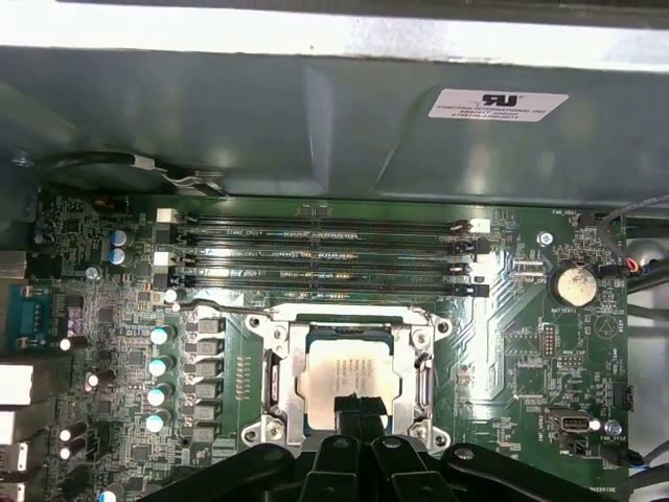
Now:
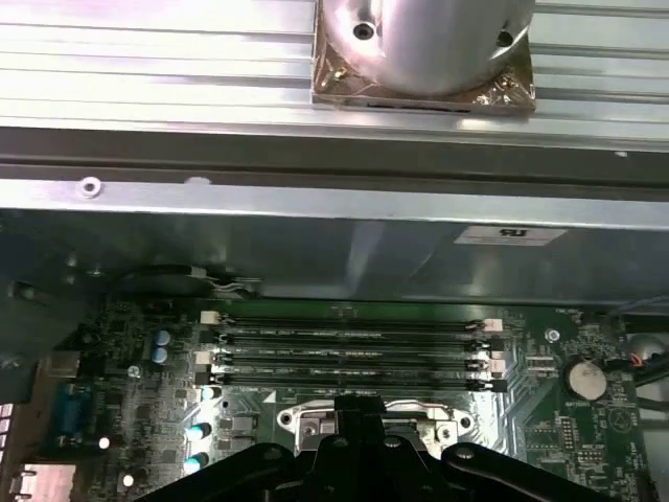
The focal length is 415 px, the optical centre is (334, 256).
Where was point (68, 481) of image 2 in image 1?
[28, 380]
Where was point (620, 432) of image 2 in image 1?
[604, 338]
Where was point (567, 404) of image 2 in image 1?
[552, 310]
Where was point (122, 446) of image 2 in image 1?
[87, 347]
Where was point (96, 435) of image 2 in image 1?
[59, 337]
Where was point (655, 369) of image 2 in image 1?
[651, 276]
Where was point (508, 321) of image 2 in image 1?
[498, 223]
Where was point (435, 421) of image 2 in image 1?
[411, 326]
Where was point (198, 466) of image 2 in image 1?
[164, 370]
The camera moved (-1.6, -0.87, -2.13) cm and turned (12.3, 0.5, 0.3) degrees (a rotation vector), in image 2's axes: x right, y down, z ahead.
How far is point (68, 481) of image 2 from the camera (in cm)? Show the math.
In image 1: (28, 380)
Lens distortion: small
Corrected for the turn = (28, 380) rotated by (-12.3, -0.5, -0.3) degrees = (-6, 489)
Shift in x = -6 - 68 = -74 px
Pixels from centre = -6 - 334 = -340 px
Depth = (focal length · move right - pixels from centre · move ahead) / shift = (415 · (-1.6) - (-340) · (-2.13)) / (-74) = (-664 - 724.2) / (-74) = -1388.2 / (-74) = 18.8 cm
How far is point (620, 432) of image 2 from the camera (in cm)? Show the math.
In image 1: (604, 338)
Lens distortion: small
Corrected for the turn = (604, 338) rotated by (-12.3, -0.5, -0.3) degrees = (618, 434)
Shift in x = 618 - 620 = -2 px, too small to triangulate
Depth by eye ≈ 22.0 cm
